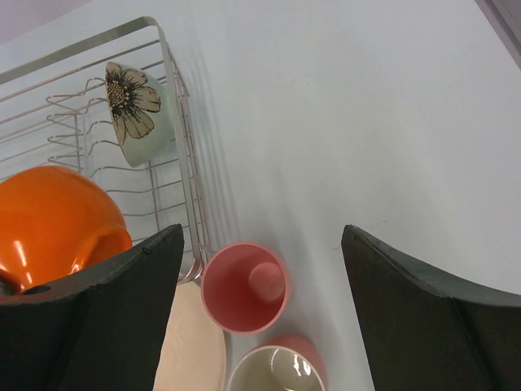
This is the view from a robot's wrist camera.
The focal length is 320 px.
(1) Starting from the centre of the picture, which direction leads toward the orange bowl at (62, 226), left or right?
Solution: Left
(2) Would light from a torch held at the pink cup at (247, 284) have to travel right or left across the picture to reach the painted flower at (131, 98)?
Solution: Left
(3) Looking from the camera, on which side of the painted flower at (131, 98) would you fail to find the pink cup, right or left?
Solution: Left
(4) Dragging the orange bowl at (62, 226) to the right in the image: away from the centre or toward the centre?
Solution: Toward the centre
